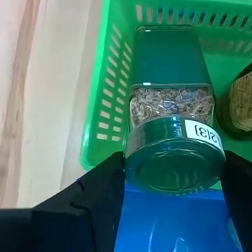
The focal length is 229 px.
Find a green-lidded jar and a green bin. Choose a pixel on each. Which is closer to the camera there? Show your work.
Green-lidded jar: at (170, 119), depth ≈ 9.2 cm
Green bin: at (111, 91), depth ≈ 15.0 cm
Depths: 9.2 < 15.0
Answer: green-lidded jar
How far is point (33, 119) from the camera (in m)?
0.19
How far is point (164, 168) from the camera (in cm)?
9.5
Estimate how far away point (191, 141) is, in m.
0.09
